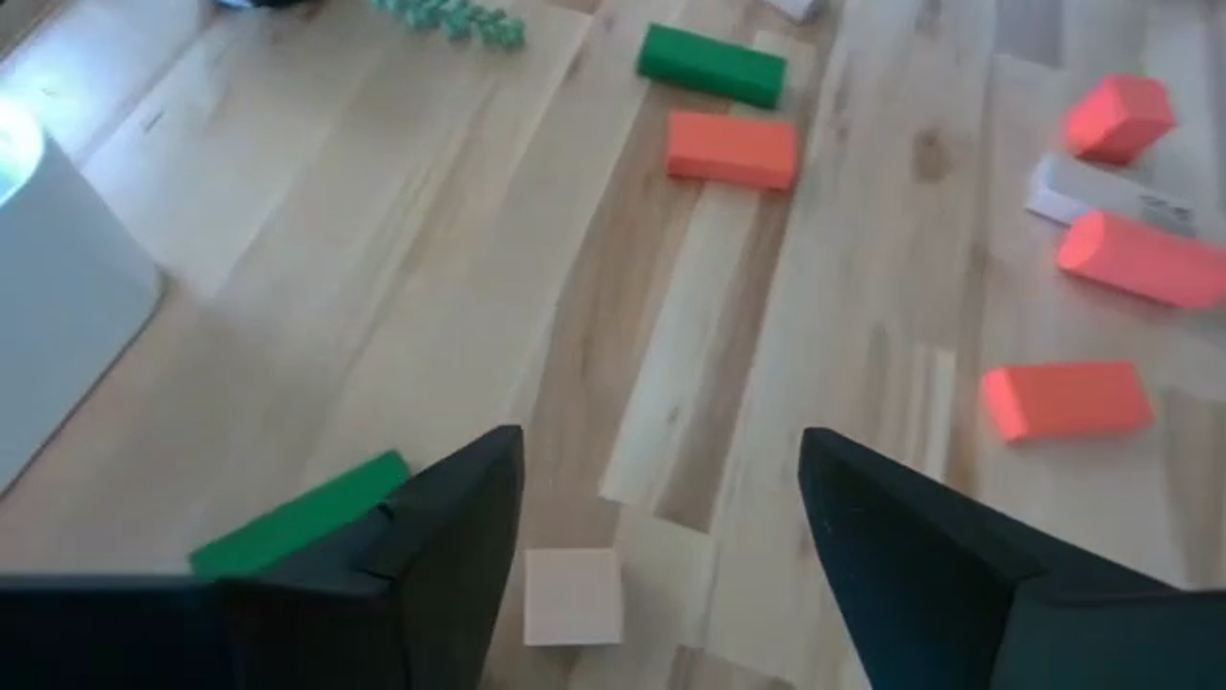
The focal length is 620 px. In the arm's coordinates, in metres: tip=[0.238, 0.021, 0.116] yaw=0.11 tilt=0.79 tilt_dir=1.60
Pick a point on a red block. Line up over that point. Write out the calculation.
Red block: at (1121, 117)
Spot straight below the gripper: (617, 553)
Offset right in the picture: about 0.249 m
Offset up in the picture: about 0.206 m
Picture right, in the arm's axes = (cos(yaw), sin(yaw)) = (cos(0.11), sin(0.11)) = (0.994, 0.110)
Picture up, in the arm's axes = (-sin(yaw), cos(yaw)) = (-0.110, 0.994)
Move = offset right * picture right + offset up * picture up = 0.249 * (0.994, 0.110) + 0.206 * (-0.110, 0.994) = (0.225, 0.232) m
Target = tip + move = (0.238, 0.021) + (0.225, 0.232) = (0.463, 0.253) m
Distance to move = sqrt(0.225^2 + 0.232^2) = 0.323 m
Lined up before the move (within 0.02 m)? 0.323 >= 0.02, so no
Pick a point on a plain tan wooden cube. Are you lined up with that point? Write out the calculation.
Plain tan wooden cube: at (571, 597)
Spot straight below the gripper: (617, 553)
Offset right in the picture: about -0.017 m
Offset up in the picture: about -0.015 m
Picture right, in the arm's axes = (cos(yaw), sin(yaw)) = (cos(0.11), sin(0.11)) = (0.994, 0.110)
Picture up, in the arm's axes = (-sin(yaw), cos(yaw)) = (-0.110, 0.994)
Move = offset right * picture right + offset up * picture up = -0.017 * (0.994, 0.110) + (-0.015) * (-0.110, 0.994) = (-0.015, -0.017) m
Target = tip + move = (0.238, 0.021) + (-0.015, -0.017) = (0.223, 0.004) m
Distance to move = sqrt((-0.015)^2 + (-0.017)^2) = 0.023 m
Lined up (within 0.02 m)? 0.023 >= 0.02, so no
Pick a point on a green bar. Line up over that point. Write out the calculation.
Green bar: at (692, 60)
Spot straight below the gripper: (617, 553)
Offset right in the picture: about 0.037 m
Offset up in the picture: about 0.240 m
Picture right, in the arm's axes = (cos(yaw), sin(yaw)) = (cos(0.11), sin(0.11)) = (0.994, 0.110)
Picture up, in the arm's axes = (-sin(yaw), cos(yaw)) = (-0.110, 0.994)
Move = offset right * picture right + offset up * picture up = 0.037 * (0.994, 0.110) + 0.240 * (-0.110, 0.994) = (0.010, 0.243) m
Target = tip + move = (0.238, 0.021) + (0.010, 0.243) = (0.248, 0.264) m
Distance to move = sqrt(0.010^2 + 0.243^2) = 0.243 m
Lined up before the move (within 0.02 m)? 0.243 >= 0.02, so no
